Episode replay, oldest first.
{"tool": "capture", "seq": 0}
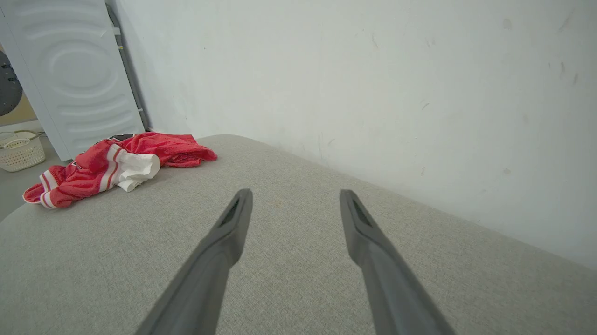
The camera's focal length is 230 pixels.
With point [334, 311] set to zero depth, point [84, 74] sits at 1.029 meters.
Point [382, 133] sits 0.492 meters from the camera.
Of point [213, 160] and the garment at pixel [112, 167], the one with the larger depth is point [213, 160].
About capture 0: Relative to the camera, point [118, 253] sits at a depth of 0.256 meters.
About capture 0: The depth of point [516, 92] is 0.323 meters.
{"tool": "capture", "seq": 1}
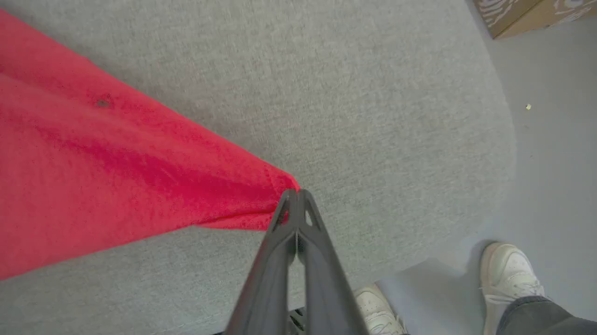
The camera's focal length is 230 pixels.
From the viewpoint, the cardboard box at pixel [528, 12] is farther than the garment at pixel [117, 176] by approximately 0.335 meters.
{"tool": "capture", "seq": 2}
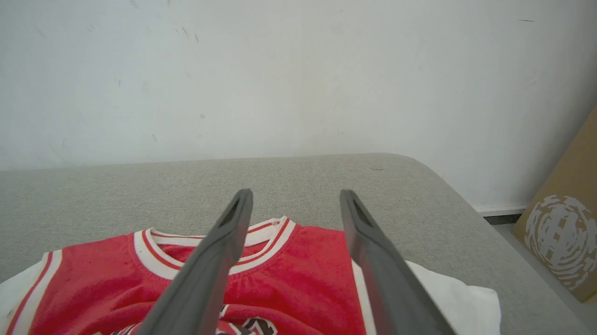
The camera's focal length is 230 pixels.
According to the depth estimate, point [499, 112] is 0.524 meters from the camera.
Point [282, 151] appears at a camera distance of 0.563 meters.
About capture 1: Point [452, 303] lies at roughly 0.510 meters from the camera.
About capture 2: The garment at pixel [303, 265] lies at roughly 0.204 meters from the camera.
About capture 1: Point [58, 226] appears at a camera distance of 0.121 meters.
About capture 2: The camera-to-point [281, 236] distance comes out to 0.234 meters.
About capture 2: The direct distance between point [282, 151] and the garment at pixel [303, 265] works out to 0.383 meters.
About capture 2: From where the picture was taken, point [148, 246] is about 0.217 meters away.
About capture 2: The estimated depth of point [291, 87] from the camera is 0.483 meters.
